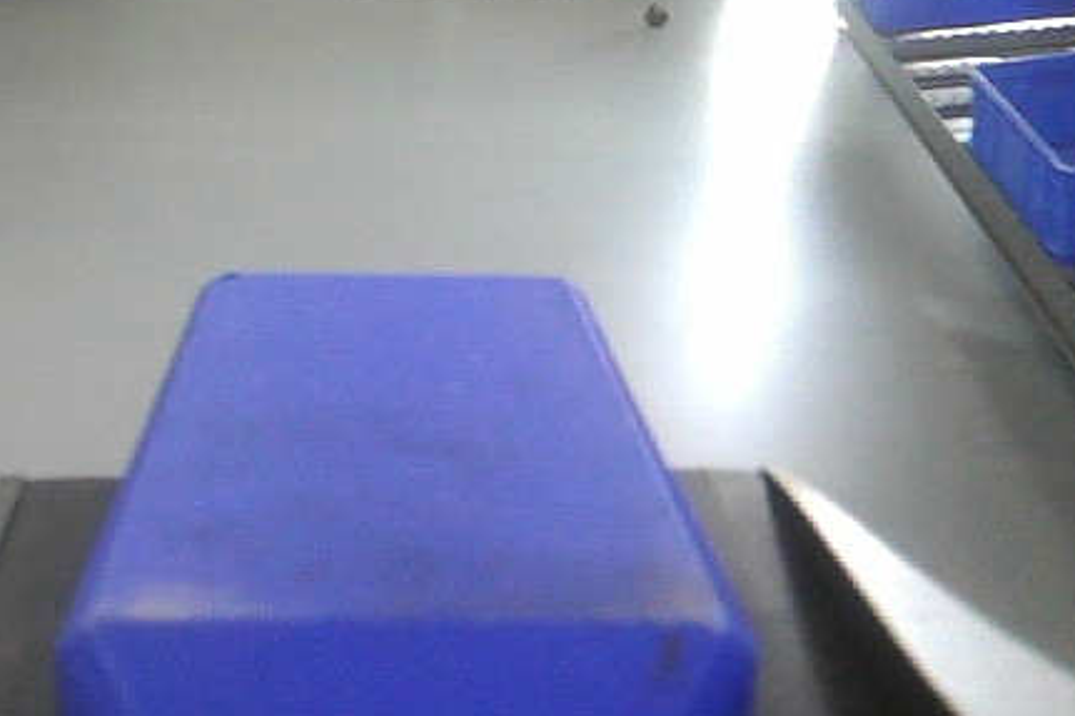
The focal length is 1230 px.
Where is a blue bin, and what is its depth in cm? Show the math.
Pixel: (407, 609)
Endpoints: (88, 567), (719, 567)
Apparent size = 719 - 88 = 631 px
True size ≈ 3.9 cm
Distance = focal length × true size / apparent size = 1230 × 3.9 / 631 = 7.6 cm
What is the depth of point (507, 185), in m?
2.508
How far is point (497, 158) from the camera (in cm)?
261.6
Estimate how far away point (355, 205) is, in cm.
239.9
